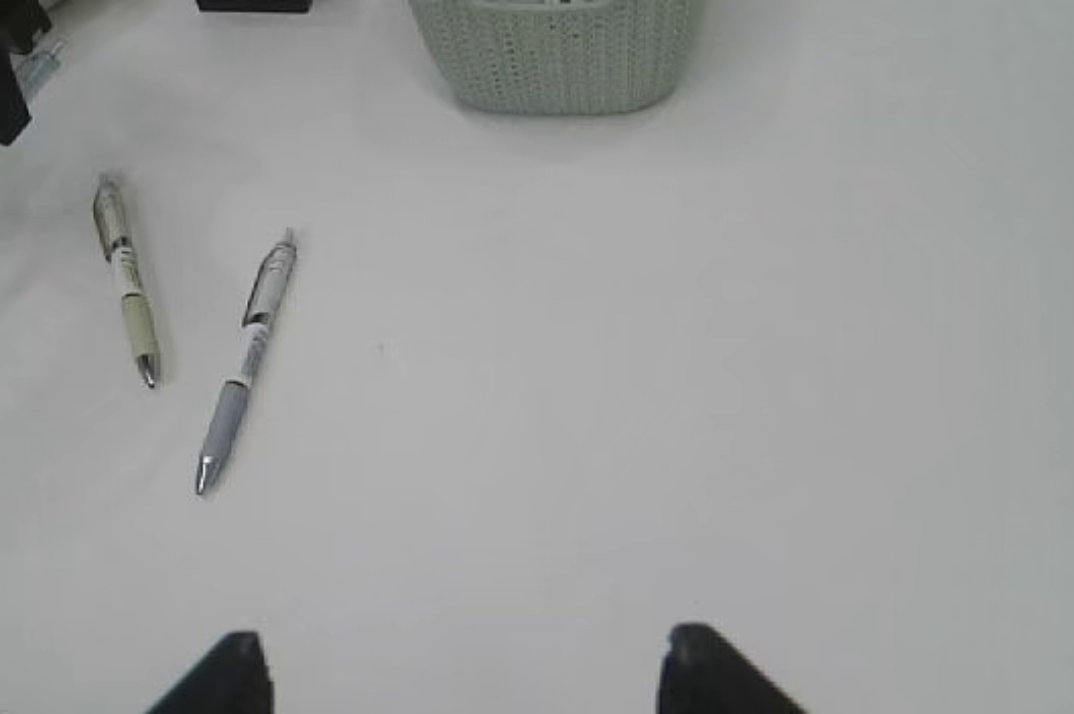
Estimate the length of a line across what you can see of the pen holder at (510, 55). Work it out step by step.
Physical size ≈ 12.2 cm
Edges: (435, 57), (683, 57)
Size in pixels = 683 − 435 = 248 px
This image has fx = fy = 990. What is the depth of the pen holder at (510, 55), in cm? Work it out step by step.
Distance = focal length × physical size ÷ size in pixels = 990 × 12.2 ÷ 248 = 48.7 cm
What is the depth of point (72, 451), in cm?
46.6
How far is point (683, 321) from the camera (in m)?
0.449
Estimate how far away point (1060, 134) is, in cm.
46.5
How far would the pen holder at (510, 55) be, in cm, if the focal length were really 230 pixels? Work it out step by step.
Distance = focal length × physical size ÷ size in pixels = 230 × 12.2 ÷ 248 = 11.3 cm
